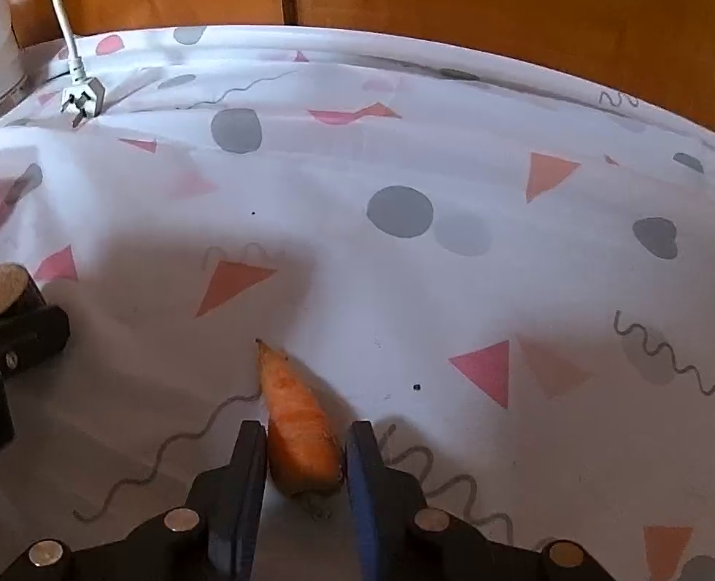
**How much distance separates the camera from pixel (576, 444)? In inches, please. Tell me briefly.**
The distance from the camera to pixel (576, 444) is 5.3 inches.

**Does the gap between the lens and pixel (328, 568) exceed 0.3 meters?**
no

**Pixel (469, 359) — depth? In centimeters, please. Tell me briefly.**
Pixel (469, 359) is at a depth of 15.6 centimeters.

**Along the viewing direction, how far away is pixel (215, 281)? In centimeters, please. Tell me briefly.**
Pixel (215, 281) has a depth from the camera of 17.3 centimeters.

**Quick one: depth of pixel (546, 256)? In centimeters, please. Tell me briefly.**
From the lens, pixel (546, 256) is about 19.4 centimeters away.

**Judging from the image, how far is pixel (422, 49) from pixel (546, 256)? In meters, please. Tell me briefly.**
The segment joining pixel (422, 49) and pixel (546, 256) has a length of 0.205 meters.

